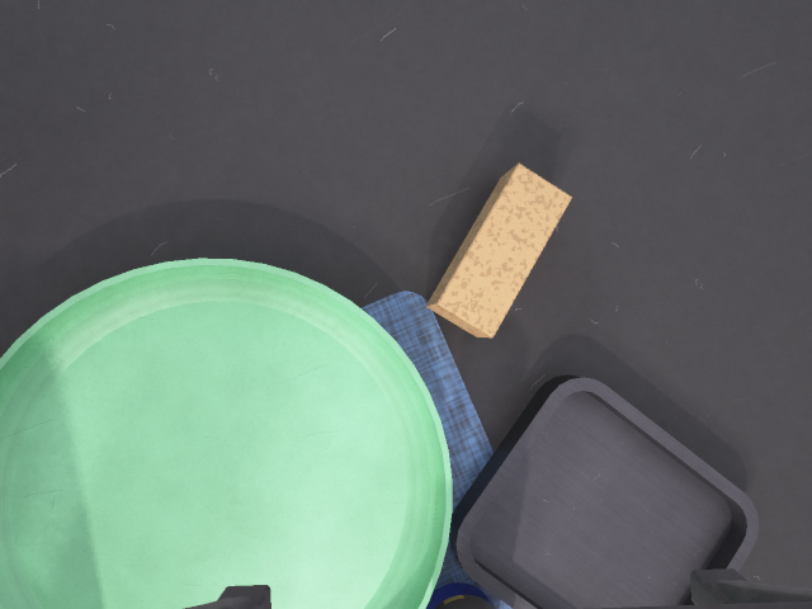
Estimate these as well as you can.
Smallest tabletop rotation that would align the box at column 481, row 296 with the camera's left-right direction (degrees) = 59
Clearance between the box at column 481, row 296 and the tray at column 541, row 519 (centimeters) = 4.5
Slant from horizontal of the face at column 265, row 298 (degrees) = 28
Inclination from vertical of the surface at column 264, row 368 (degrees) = 90
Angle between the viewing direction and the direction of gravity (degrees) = 9
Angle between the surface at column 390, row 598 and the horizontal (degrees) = 33
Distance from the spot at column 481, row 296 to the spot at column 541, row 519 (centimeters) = 12.6
